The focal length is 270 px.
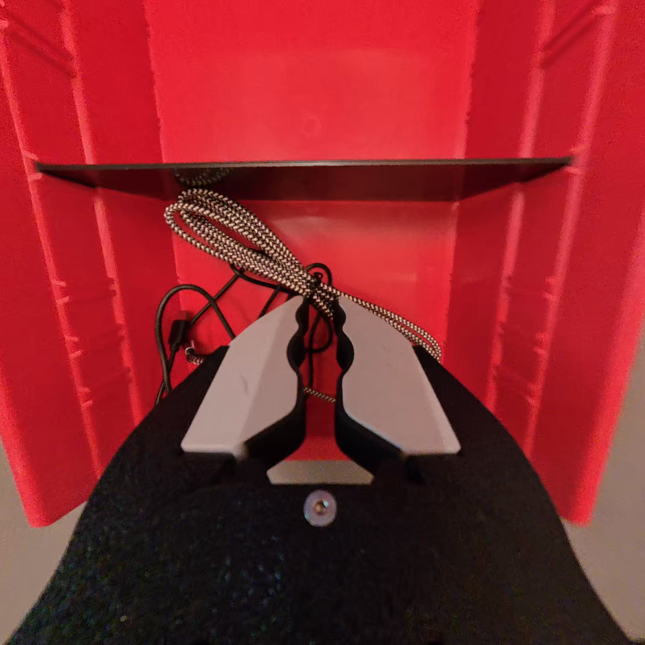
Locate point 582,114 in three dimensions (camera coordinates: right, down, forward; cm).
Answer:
(9.2, -7.3, 9.5)

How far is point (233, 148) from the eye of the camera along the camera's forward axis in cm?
16.4

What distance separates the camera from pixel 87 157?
0.393 feet

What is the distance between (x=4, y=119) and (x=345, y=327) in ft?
0.451

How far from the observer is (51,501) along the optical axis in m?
0.108

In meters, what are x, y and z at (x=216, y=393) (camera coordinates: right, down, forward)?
(-0.030, 0.020, 0.076)

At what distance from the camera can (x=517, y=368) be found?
127mm

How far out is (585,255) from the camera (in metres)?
0.097

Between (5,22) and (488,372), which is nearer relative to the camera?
(5,22)

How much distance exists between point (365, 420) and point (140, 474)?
0.169ft

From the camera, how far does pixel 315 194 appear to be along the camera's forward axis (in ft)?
0.493

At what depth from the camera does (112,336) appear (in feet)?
0.441

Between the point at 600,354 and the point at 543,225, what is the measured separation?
0.054 m

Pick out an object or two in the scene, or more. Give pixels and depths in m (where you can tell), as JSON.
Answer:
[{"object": "thin black cable", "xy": [159, 326]}, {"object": "single dark divider", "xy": [303, 178], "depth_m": 0.117}, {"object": "black-and-white braided cable", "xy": [244, 241]}]

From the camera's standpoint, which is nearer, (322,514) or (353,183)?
(322,514)

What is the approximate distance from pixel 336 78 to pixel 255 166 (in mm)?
105

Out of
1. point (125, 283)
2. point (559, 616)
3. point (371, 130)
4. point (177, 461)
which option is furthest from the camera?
point (371, 130)

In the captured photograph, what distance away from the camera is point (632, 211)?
8.2 centimetres
